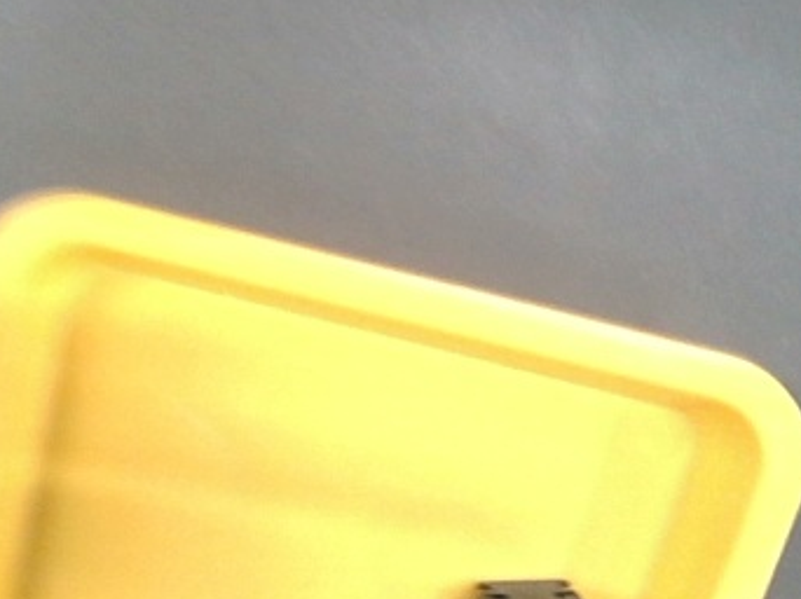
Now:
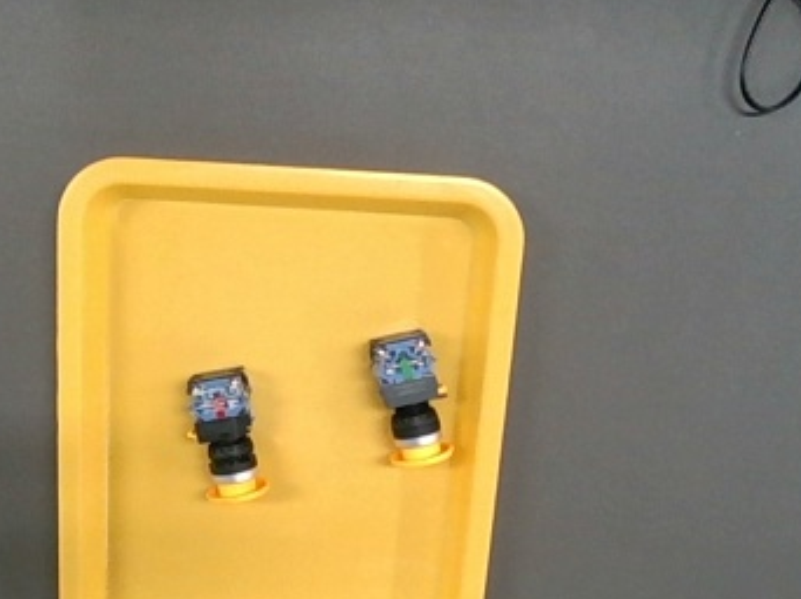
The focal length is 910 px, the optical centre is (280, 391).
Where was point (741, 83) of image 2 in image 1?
out of view
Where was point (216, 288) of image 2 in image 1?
[232, 448]
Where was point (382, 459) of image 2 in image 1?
out of view
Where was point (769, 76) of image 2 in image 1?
out of view
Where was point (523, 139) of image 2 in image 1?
out of view
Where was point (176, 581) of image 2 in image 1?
out of view
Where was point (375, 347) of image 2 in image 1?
out of view
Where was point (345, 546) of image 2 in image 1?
out of view
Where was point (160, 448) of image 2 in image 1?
out of view
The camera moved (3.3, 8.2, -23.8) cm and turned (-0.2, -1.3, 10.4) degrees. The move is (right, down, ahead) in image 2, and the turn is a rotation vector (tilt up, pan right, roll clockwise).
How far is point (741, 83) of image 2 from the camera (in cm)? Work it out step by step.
Match in image 1: out of view, so can't triangulate
Depth: about 51.2 cm
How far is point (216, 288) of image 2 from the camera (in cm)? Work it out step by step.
Match in image 1: (232, 448)
Lens distortion: small
Corrected for the turn = (232, 448) rotated by (0.2, 1.3, -10.4) degrees = (263, 451)
Parallax in y = 451 - 288 = 163 px
Pixels from centre = 451 - 391 = 60 px
Depth = (focal length * move down - pixels from centre * move ahead) / parallax = (910 * 8.2 - 60 * (-23.8)) / 163 = (7462 - (-1428)) / 163 = 8890 / 163 = 54.5 cm
